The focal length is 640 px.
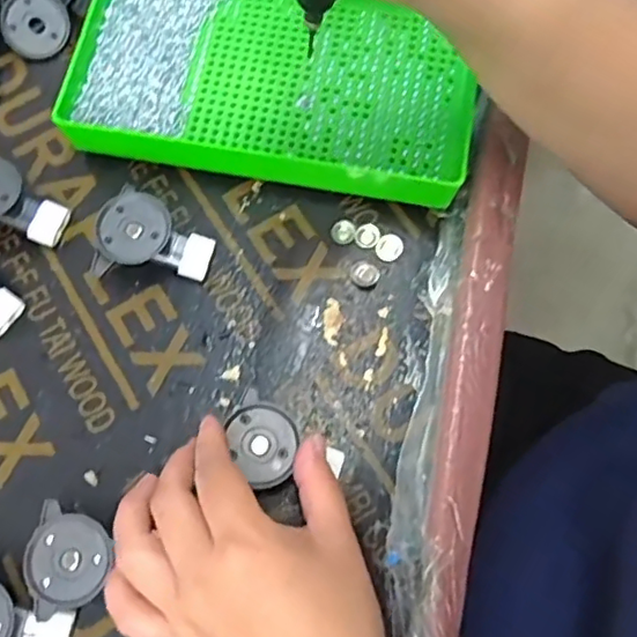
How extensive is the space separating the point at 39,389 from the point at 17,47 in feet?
0.773

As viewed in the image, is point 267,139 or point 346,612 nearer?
point 346,612

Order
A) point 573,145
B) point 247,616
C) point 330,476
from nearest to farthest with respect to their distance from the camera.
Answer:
point 247,616 < point 330,476 < point 573,145

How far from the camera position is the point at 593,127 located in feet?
1.106

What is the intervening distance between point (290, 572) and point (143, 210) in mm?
220

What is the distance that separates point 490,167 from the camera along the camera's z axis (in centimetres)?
40.6

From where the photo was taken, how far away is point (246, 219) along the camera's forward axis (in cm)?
40.3

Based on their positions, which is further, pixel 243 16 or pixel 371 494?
pixel 243 16

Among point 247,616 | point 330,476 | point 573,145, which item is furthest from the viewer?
point 573,145

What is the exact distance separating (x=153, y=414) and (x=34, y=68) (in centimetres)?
25.4

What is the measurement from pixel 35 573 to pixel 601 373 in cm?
45.8

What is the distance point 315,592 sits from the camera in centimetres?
26.9

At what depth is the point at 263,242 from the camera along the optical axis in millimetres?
400

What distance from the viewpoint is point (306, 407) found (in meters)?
0.369

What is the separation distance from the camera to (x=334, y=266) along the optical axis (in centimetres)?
39.6

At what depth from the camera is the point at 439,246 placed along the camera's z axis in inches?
15.73

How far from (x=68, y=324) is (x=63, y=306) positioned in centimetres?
1.2

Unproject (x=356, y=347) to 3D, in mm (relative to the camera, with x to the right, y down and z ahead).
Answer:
(22, 17, 382)

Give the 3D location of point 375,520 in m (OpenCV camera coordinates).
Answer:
(0.030, 0.111, 0.352)

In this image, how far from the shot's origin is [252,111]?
412 millimetres

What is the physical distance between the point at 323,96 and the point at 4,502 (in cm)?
30.9

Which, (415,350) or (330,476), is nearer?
(330,476)

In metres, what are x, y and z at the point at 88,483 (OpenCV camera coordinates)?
(-0.129, 0.093, 0.353)
